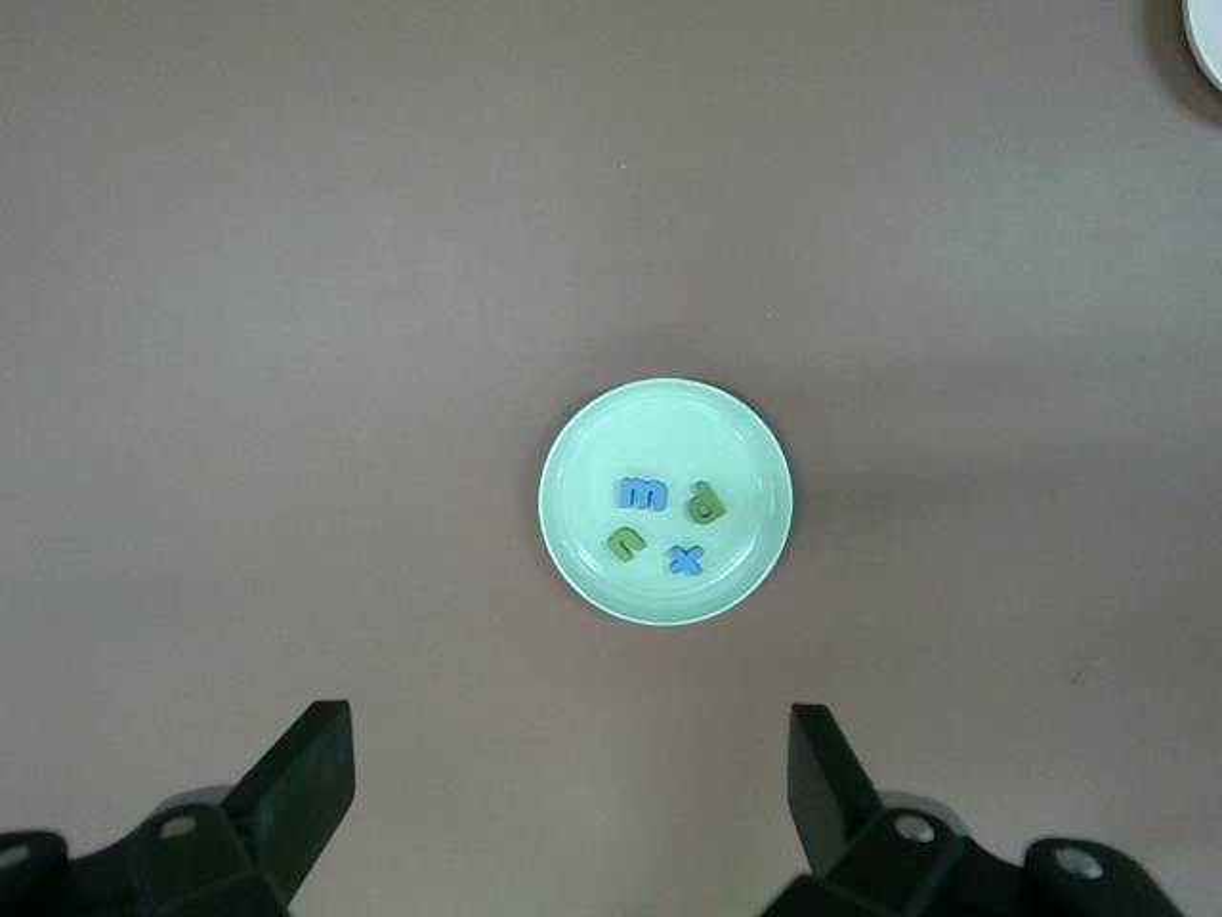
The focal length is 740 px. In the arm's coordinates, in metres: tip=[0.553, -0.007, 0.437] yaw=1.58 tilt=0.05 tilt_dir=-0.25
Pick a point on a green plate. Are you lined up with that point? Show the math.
Green plate: pixel (663, 488)
Going straight down, the gripper lands at: (611, 469)
Error right in the picture ≈ 0.042 m
Error up in the picture ≈ -0.015 m
Picture right, in the arm's axes = (cos(yaw), sin(yaw)) = (cos(1.58), sin(1.58)) = (-0.009, 1.000)
Picture up, in the arm's axes = (-sin(yaw), cos(yaw)) = (-1.000, -0.009)
Move = error right * picture right + error up * picture up = 0.042 * (-0.009, 1.000) + (-0.015) * (-1.000, -0.009) = (0.015, 0.042) m
Goal = tip + move = (0.553, -0.007) + (0.015, 0.042) = (0.568, 0.035) m
Length of the move = sqrt(0.015^2 + 0.042^2) = 0.045 m
Lined up (within 0.02 m)? 0.045 >= 0.02, so no
